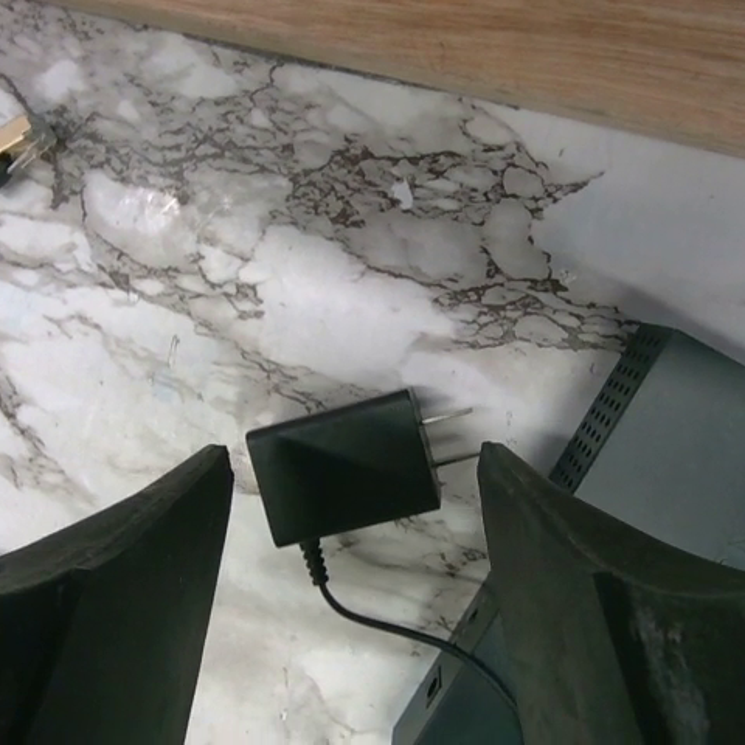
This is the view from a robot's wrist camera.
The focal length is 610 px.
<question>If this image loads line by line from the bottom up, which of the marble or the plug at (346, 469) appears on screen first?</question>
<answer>the plug</answer>
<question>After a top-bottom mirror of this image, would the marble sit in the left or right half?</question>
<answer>left</answer>
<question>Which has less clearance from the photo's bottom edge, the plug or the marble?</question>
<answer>the plug</answer>
